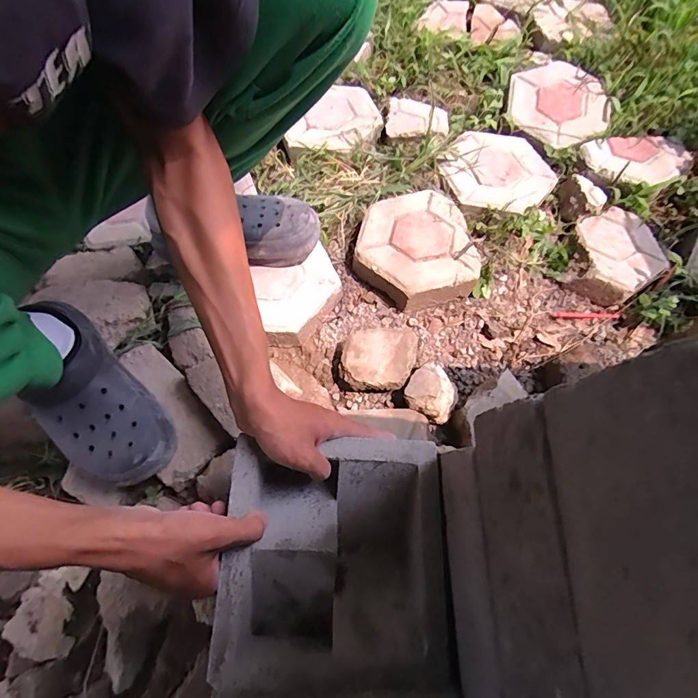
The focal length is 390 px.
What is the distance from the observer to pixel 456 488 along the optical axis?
1.085 ft

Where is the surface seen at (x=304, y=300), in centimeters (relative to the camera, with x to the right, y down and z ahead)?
(-6.7, -7.3, 59.5)

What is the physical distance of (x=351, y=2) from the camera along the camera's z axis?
0.886 feet

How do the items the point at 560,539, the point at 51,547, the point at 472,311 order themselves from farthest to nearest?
the point at 472,311
the point at 51,547
the point at 560,539

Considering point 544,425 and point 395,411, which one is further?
point 395,411

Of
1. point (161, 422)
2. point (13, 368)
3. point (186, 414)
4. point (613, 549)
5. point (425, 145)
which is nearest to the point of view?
point (613, 549)

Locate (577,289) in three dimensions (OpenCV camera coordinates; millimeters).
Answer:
(375, -97, 644)

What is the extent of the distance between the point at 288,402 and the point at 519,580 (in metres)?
0.224

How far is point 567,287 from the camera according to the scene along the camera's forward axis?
0.649 meters

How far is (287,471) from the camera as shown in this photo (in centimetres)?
41.6

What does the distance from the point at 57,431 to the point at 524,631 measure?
505mm

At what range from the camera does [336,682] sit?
0.314m

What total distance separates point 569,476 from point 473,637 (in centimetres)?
19.8

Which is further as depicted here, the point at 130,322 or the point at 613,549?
the point at 130,322

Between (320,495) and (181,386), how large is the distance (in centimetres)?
28.3

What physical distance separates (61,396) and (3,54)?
15.04 inches

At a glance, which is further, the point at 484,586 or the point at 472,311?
the point at 472,311

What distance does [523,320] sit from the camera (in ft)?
2.062

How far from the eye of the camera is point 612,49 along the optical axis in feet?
2.612

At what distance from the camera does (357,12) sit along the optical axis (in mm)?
279

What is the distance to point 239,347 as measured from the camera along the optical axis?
1.150 feet

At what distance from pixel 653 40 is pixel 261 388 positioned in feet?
3.457

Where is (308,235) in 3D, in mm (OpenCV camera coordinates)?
(-60, -169, 586)
